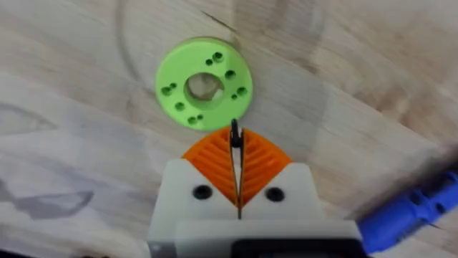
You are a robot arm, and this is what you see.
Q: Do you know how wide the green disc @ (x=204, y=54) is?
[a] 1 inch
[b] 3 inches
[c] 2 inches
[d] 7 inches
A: b
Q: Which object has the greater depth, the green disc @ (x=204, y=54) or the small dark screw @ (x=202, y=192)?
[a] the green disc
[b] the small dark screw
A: a
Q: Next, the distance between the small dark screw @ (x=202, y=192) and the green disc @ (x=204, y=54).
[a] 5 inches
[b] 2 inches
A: a
